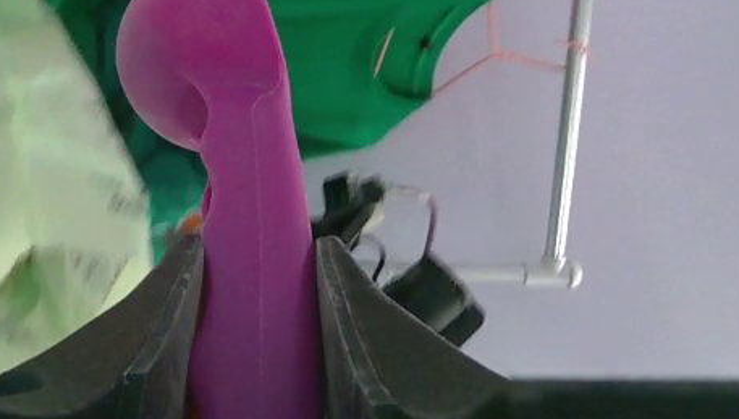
between the spot at pixel (173,414) and the spot at pixel (726,120) which is further from camera Answer: the spot at pixel (726,120)
between the spot at pixel (385,330) and the spot at pixel (529,78) which is further from camera Answer: the spot at pixel (529,78)
between the spot at pixel (419,348) and the spot at pixel (348,279) which is further from camera Answer: the spot at pixel (348,279)
